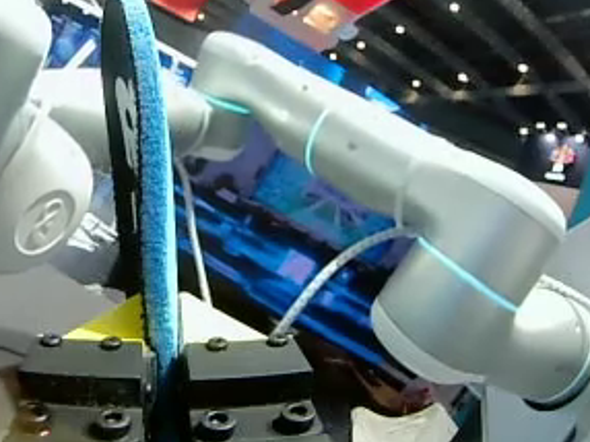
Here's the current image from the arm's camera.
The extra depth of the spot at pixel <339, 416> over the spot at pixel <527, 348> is 96 inches.
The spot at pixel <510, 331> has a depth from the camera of 14 inches.
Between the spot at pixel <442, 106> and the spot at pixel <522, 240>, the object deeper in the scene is the spot at pixel <442, 106>.
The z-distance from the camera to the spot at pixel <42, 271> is 34 inches.
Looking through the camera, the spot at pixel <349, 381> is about 133 inches away.
